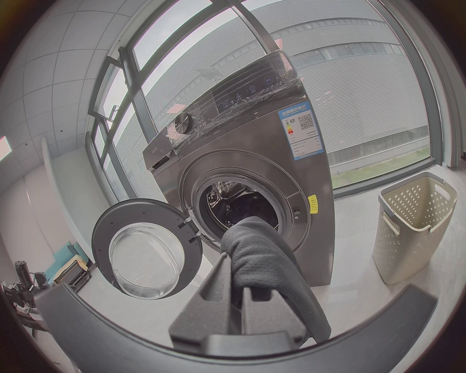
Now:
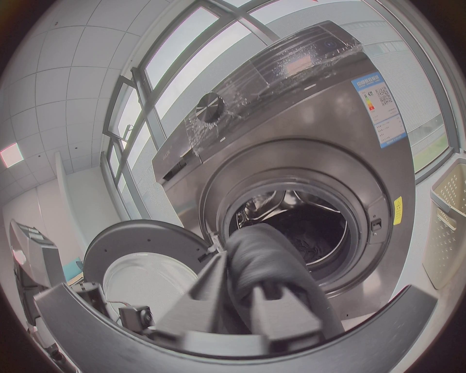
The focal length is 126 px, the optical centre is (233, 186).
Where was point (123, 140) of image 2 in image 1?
[109, 120]
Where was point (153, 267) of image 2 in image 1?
[147, 231]
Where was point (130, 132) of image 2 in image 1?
[116, 112]
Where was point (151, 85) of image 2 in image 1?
[138, 66]
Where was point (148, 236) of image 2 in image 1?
[143, 210]
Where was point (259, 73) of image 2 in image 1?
[215, 103]
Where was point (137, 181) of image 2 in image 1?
[123, 161]
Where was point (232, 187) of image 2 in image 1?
[200, 177]
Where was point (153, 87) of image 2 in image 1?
[140, 68]
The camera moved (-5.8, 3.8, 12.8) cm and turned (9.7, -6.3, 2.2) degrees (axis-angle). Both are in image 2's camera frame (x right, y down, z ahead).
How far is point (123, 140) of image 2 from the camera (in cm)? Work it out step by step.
In image 1: (109, 120)
Lens distortion: too large to triangulate
Depth by eye ≈ 182.1 cm
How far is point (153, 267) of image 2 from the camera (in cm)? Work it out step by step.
In image 1: (147, 231)
Lens distortion: too large to triangulate
Depth by eye ≈ 23.6 cm
